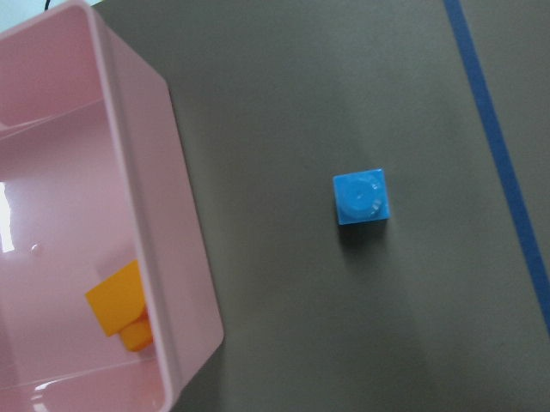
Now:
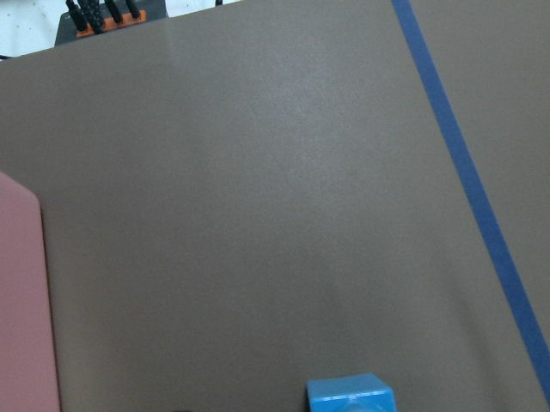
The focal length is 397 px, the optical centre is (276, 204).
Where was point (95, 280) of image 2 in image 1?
[205, 130]
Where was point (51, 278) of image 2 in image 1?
[179, 131]
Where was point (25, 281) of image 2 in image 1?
[167, 128]
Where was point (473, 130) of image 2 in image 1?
out of view
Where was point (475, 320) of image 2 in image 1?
[458, 139]
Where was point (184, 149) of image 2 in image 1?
[253, 38]
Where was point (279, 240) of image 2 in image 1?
[320, 96]
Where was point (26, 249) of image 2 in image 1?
[164, 110]
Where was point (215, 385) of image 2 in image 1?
[282, 188]
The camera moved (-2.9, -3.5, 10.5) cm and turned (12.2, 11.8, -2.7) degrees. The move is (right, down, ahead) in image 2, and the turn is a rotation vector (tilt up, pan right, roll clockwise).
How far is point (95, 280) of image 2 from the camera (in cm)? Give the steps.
Same point in image 1: (205, 130)
Lens distortion: small
With the camera's turn undone = (205, 130) rotated by (-12.2, -11.8, 2.7) degrees = (120, 208)
Parallax in y = 208 − 280 = -72 px
Pixels from centre = 208 − 204 = 4 px
Depth = (focal length × move down − pixels from centre × move ahead) / parallax = (397 × (-3.5) − 4 × 10.5) / (-72) = (-1389.5 − 42) / (-72) = -1431.5 / (-72) = 19.9 cm
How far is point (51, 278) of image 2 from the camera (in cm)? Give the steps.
Same point in image 1: (179, 131)
Lens distortion: small
With the camera's turn undone = (179, 131) rotated by (-12.2, -11.8, 2.7) degrees = (91, 208)
Parallax in y = 208 − 278 = -70 px
Pixels from centre = 208 − 204 = 4 px
Depth = (focal length × move down − pixels from centre × move ahead) / parallax = (397 × (-3.5) − 4 × 10.5) / (-70) = (-1389.5 − 42) / (-70) = -1431.5 / (-70) = 20.4 cm
